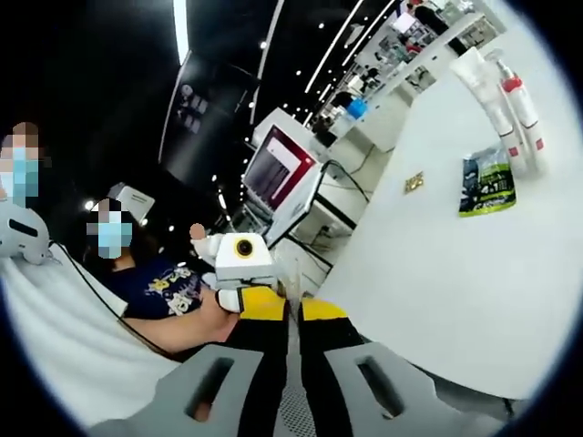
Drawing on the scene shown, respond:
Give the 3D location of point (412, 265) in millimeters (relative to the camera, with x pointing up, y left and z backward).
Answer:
(-85, -203, -276)

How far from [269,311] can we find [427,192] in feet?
1.355

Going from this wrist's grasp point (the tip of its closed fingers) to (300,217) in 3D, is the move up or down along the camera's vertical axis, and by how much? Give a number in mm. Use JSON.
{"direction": "up", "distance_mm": 51}

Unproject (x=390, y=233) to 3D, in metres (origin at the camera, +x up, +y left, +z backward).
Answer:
(-0.041, -0.217, -0.392)

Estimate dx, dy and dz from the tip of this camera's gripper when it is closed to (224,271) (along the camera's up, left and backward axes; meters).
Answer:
(-0.017, 0.099, -0.102)

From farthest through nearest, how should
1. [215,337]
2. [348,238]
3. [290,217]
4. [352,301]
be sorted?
[348,238], [290,217], [352,301], [215,337]

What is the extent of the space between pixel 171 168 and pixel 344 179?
3.607m

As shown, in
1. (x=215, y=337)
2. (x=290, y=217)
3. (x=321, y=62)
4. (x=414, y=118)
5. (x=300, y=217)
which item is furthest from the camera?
(x=321, y=62)

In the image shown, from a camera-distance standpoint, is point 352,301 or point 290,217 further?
point 290,217

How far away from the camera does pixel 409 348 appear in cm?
17.1

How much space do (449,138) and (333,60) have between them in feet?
18.163

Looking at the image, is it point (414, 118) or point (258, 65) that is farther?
point (258, 65)

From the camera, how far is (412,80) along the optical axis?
2.547 m

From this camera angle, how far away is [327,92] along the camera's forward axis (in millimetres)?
4647

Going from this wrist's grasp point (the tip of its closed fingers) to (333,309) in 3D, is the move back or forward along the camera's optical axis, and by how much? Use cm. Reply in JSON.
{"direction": "back", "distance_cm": 3.6}

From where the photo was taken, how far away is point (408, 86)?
220.1 centimetres

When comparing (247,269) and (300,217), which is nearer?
(247,269)

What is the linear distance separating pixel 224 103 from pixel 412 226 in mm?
669

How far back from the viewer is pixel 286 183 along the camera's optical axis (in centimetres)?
76.1

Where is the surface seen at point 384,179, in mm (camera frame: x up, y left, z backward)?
(120, -310, -592)

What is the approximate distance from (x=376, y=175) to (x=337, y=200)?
101.4cm

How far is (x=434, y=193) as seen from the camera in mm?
324

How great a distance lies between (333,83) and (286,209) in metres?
5.411

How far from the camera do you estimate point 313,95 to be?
4.726 metres

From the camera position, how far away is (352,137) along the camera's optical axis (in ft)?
11.534

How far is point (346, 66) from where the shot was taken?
4021 millimetres

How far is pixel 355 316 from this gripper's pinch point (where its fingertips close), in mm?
250
